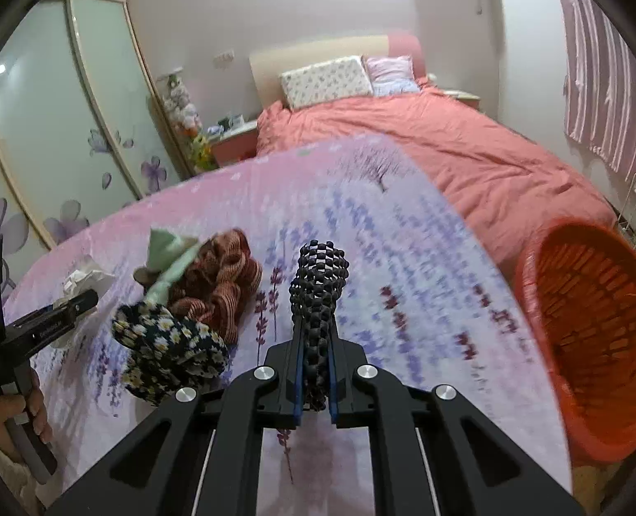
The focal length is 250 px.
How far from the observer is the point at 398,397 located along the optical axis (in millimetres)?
64

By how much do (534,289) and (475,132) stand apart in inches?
48.33

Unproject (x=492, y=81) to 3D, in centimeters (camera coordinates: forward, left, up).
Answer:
(178.1, -191.8, 194.5)

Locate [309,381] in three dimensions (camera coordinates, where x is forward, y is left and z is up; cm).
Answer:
(9.2, 0.3, -4.9)

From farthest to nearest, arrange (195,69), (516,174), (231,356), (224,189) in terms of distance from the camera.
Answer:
(195,69)
(516,174)
(224,189)
(231,356)

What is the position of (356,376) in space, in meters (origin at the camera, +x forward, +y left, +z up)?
(0.075, -0.013, -0.038)

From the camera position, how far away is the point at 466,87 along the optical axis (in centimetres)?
185.8

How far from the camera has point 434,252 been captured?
0.191m

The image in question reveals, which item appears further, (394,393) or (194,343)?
(194,343)

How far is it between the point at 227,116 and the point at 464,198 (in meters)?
2.041

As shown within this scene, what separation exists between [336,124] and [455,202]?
954 millimetres

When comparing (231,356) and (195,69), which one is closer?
(231,356)

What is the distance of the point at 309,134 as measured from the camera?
4.027 feet

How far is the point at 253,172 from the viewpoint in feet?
1.208

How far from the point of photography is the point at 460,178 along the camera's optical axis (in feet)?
2.312

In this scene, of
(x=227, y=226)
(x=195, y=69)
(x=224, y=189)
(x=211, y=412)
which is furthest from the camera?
(x=195, y=69)

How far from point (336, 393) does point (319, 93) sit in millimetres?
2006

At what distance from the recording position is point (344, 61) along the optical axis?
1.557 meters

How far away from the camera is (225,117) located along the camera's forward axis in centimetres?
183.9

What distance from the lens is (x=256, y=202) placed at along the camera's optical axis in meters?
0.297

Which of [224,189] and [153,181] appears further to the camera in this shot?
[153,181]

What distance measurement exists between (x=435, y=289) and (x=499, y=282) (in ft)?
0.180

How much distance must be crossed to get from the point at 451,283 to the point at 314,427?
134mm
